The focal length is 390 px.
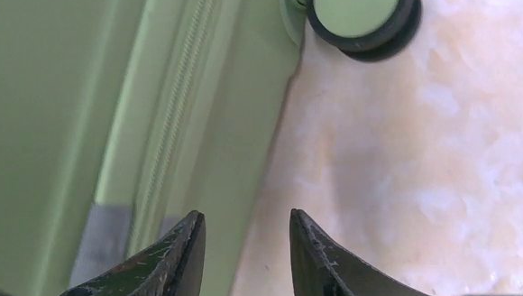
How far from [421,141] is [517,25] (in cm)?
7.7

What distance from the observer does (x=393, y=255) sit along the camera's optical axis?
0.719 ft

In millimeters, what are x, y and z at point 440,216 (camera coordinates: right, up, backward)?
(97, -37, -211)

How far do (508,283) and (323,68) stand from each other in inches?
6.30

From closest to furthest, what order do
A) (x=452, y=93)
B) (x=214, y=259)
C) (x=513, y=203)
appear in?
(x=513, y=203)
(x=452, y=93)
(x=214, y=259)

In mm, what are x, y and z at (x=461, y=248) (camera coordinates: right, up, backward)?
(106, -53, -204)

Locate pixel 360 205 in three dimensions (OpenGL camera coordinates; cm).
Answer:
(5.9, -3.4, -23.3)

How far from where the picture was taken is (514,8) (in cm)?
21.1

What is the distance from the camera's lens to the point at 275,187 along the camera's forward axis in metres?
0.261

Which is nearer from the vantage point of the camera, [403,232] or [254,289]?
[403,232]

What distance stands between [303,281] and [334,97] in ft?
0.543

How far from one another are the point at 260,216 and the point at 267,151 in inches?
1.75

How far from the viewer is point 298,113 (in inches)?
10.29

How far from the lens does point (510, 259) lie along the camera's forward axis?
0.632 feet

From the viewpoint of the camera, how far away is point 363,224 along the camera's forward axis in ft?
0.753

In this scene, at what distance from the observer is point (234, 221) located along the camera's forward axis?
0.806 feet

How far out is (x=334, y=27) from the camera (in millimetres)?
217

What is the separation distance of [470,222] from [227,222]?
0.446 feet

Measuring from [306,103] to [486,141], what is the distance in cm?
10.7

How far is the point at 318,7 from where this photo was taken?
0.732ft

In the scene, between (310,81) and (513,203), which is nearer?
(513,203)

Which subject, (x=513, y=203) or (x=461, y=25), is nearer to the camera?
(x=513, y=203)

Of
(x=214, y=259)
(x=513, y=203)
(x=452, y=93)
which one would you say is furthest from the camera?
(x=214, y=259)
